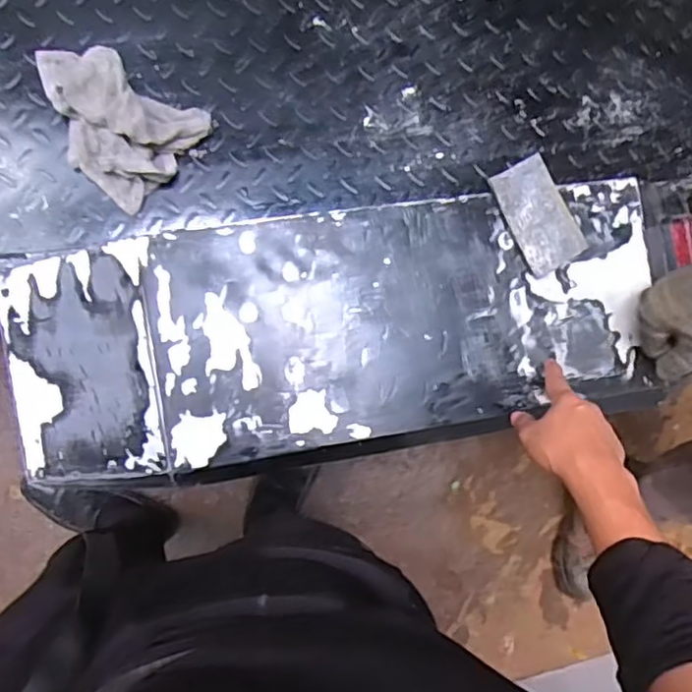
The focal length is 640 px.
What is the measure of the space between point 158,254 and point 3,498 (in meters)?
0.83

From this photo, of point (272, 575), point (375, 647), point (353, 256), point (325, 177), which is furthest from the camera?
point (325, 177)

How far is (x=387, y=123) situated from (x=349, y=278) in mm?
238

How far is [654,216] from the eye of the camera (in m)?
0.74

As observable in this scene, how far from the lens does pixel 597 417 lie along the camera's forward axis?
0.58 m

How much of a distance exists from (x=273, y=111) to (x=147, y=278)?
271 millimetres

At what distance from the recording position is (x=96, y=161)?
0.69 meters

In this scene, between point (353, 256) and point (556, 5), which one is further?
point (556, 5)

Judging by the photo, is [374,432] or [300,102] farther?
[300,102]

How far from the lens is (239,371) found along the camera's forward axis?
24.80 inches

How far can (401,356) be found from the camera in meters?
0.66

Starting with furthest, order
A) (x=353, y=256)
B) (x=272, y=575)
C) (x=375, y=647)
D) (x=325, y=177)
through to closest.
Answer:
1. (x=325, y=177)
2. (x=353, y=256)
3. (x=272, y=575)
4. (x=375, y=647)

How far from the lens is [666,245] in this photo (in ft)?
2.46

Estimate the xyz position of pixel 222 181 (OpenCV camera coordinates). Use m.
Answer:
(-0.142, -0.190, 0.738)

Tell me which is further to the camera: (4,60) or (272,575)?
(4,60)

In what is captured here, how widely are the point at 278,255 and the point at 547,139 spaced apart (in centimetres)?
39.5

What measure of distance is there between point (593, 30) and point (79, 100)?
62.8 cm

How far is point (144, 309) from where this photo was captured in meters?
0.62

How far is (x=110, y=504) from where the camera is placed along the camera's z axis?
114.3 cm

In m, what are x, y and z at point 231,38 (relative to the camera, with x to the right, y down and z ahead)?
(-0.134, -0.358, 0.747)

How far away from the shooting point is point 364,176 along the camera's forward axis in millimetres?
761

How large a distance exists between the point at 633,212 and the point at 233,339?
45.4 cm

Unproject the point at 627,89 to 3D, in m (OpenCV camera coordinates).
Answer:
(0.360, -0.327, 0.819)
